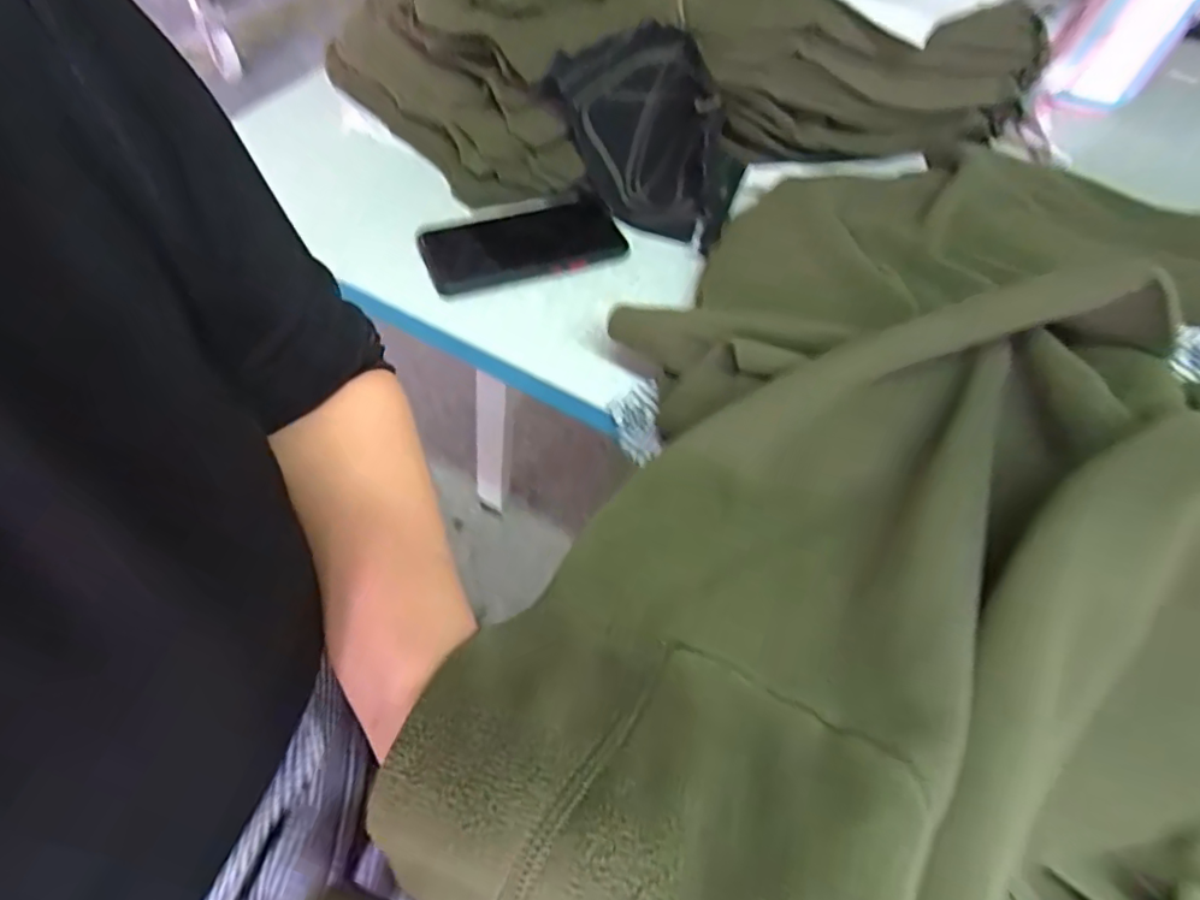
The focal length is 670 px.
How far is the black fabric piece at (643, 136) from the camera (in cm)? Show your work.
Opposite edges: (612, 34), (702, 253)
Actual size ≈ 18.9 cm
Size in pixels = √((702 - 612)² + (253 - 34)²) = 237 px
Distance from the camera = focal length · actual size / size in pixels = 670 · 18.9 / 237 = 53.4 cm
